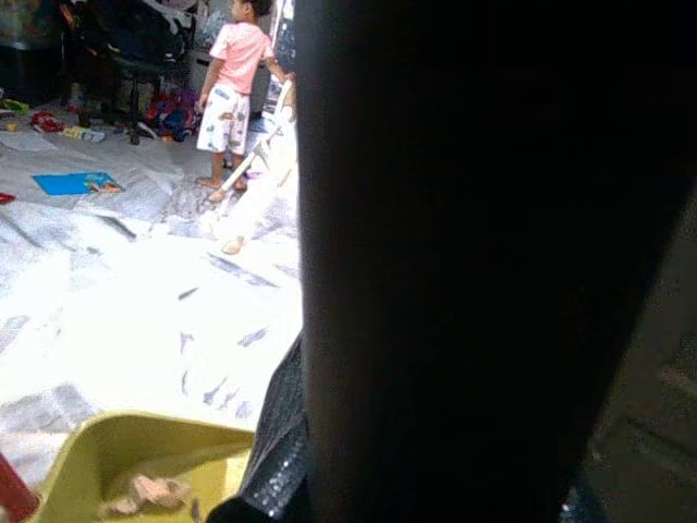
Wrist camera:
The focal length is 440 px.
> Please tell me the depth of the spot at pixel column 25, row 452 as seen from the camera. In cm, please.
It's 83.5 cm away.
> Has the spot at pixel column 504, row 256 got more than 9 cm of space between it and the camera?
no
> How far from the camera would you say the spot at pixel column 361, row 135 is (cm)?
Close to 6.3 cm.
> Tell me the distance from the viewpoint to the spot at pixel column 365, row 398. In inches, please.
Looks like 2.7 in.
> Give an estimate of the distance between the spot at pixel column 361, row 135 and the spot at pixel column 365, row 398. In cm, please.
4.0 cm
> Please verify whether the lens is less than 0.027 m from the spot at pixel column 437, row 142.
no
